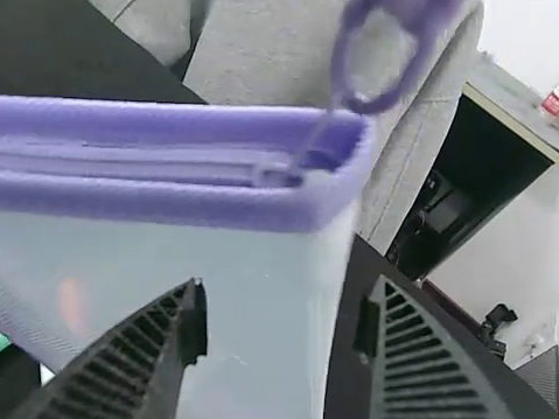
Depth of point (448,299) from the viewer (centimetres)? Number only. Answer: 194.3
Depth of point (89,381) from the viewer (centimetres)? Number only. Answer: 9.2
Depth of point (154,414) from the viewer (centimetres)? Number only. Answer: 9.5
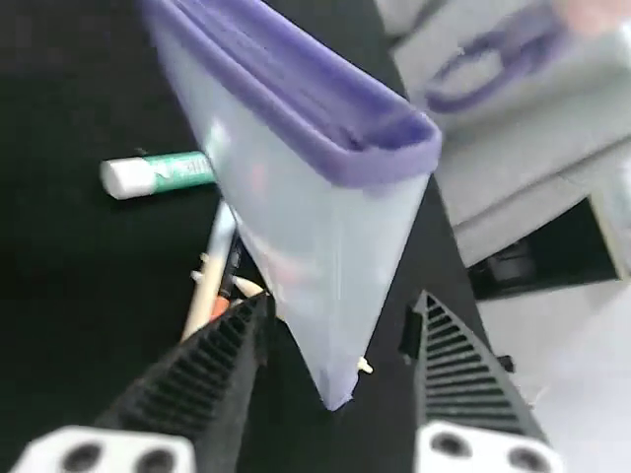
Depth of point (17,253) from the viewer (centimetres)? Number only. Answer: 21.5
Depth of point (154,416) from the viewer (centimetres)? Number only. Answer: 8.4
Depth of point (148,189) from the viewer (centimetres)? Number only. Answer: 26.1
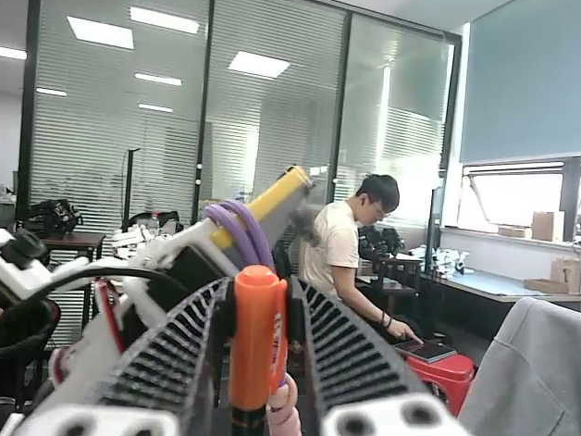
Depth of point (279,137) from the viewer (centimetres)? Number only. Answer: 279.7
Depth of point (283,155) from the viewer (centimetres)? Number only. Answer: 281.4
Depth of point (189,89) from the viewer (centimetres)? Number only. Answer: 257.7
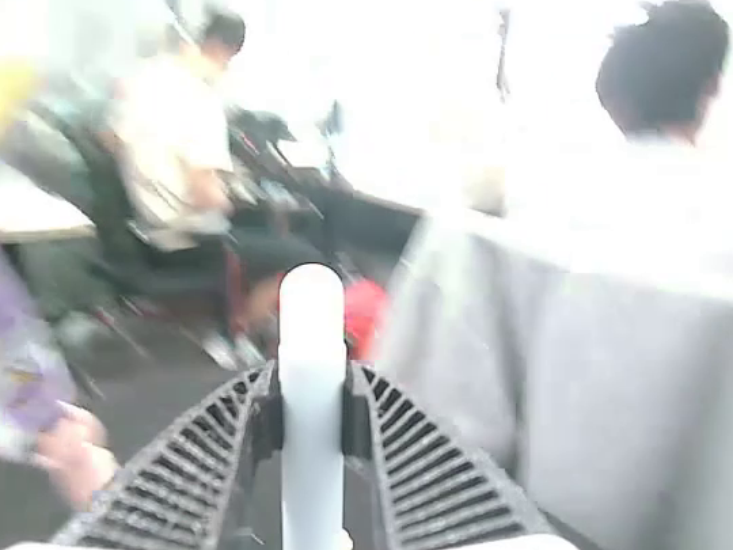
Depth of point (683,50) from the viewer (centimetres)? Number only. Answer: 80.9
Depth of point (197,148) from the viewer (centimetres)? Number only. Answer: 167.4
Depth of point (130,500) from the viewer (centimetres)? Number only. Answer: 8.6
